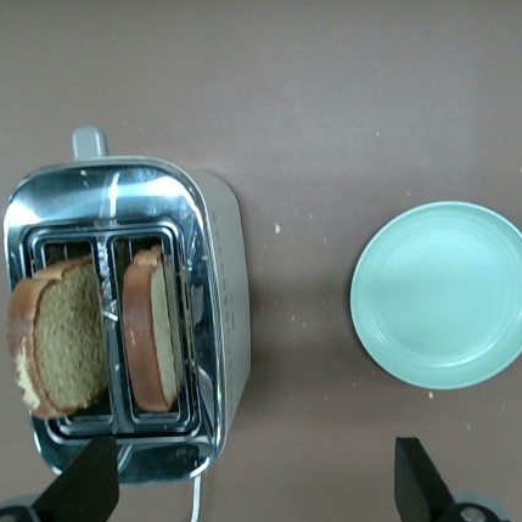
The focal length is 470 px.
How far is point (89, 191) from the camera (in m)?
0.328
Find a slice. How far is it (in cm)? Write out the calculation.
Pixel: (55, 318)
Edge pixels: (49, 267), (64, 415)
Size in the image = sqrt((64 - 49)^2 + (415 - 267)^2) = 149 px
Actual size ≈ 10.3 cm
Distance from the camera = focal length * actual size / size in the image = 470 * 10.3 / 149 = 32.5 cm
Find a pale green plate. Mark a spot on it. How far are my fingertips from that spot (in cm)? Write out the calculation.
Where the fingertips would meet: pixel (257, 447), depth ≈ 16.4 cm
Pale green plate: pixel (447, 285), depth ≈ 50.6 cm
Forward = object depth - fingertip depth = 50.6 - 16.4 = 34.2 cm
Right of the fingertips ≈ 18.2 cm
Down from the fingertips ≈ -4.5 cm
Distance = sqrt(forward^2 + right^2 + down^2) = sqrt(34.2^2 + 18.2^2 + (-4.5)^2) = 39.0 cm
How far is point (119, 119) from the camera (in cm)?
50.2
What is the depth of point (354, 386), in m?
0.532
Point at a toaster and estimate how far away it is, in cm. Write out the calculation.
Pixel: (101, 206)
Edge pixels: (114, 155), (149, 482)
Size in the image = sqrt((149 - 114)^2 + (482 - 155)^2) = 329 px
Actual size ≈ 24.7 cm
Distance from the camera = focal length * actual size / size in the image = 470 * 24.7 / 329 = 35.3 cm
